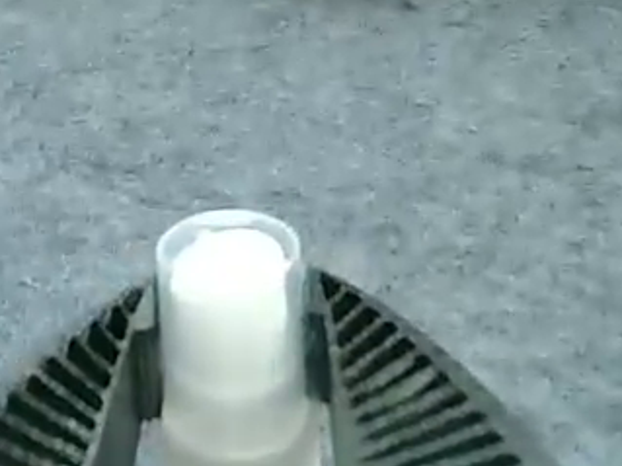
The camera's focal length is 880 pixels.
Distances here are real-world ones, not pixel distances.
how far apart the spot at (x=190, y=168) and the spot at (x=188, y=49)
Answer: 0.047 m
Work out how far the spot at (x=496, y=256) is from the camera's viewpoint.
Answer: 0.223 m
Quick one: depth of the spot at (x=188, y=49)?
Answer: 0.266 m
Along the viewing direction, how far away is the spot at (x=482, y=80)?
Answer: 0.256 m
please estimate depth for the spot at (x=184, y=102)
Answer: 0.254 m
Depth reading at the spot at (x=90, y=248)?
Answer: 0.226 m
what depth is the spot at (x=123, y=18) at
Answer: 0.275 m
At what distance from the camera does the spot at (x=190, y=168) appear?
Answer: 0.240 m
